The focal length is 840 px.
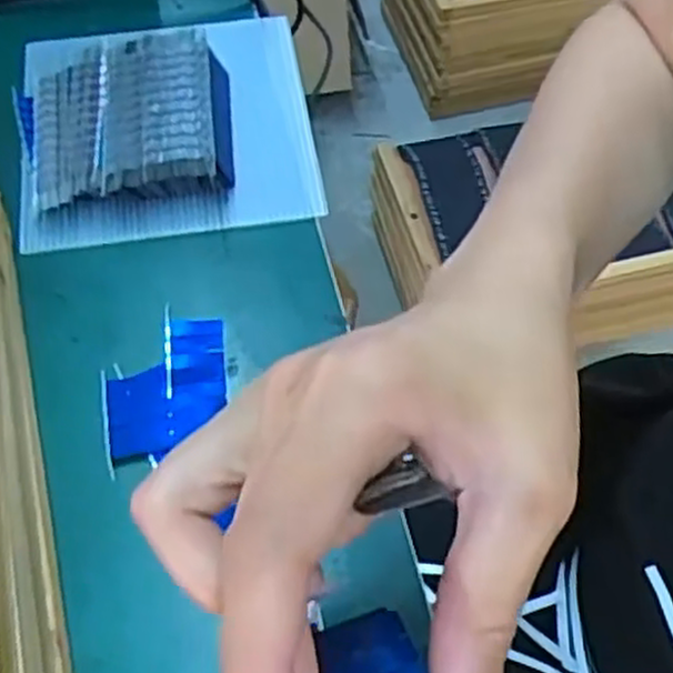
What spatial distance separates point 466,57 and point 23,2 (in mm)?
979

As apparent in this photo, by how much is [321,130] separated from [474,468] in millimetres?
1312

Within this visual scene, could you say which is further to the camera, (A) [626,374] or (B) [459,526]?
(A) [626,374]

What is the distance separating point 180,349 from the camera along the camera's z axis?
0.39 meters

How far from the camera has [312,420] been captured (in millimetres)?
168

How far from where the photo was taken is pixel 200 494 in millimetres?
192

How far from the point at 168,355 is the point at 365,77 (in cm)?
121.8

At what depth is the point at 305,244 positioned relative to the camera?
0.43 m

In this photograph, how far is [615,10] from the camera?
1.152 feet

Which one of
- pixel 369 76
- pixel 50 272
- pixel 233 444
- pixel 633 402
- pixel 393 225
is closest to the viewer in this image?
pixel 233 444

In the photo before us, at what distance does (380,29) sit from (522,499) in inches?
57.42

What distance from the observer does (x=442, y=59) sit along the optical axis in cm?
134.7

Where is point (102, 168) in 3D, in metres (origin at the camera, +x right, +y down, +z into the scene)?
(-0.116, -0.083, 0.412)

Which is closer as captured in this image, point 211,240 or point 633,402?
point 211,240

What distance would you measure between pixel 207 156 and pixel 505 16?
3.347 ft

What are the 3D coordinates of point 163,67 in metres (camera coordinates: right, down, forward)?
(-0.091, -0.143, 0.440)

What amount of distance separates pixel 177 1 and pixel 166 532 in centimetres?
41.0

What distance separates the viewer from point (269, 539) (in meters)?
0.16

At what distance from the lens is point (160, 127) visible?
0.42 m

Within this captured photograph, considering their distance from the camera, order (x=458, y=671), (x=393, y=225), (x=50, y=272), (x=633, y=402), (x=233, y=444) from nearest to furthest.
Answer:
(x=458, y=671) < (x=233, y=444) < (x=50, y=272) < (x=633, y=402) < (x=393, y=225)

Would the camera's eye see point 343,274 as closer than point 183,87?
No

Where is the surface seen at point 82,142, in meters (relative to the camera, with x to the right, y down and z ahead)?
(-0.129, -0.099, 0.422)

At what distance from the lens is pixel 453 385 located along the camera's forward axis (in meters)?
0.18
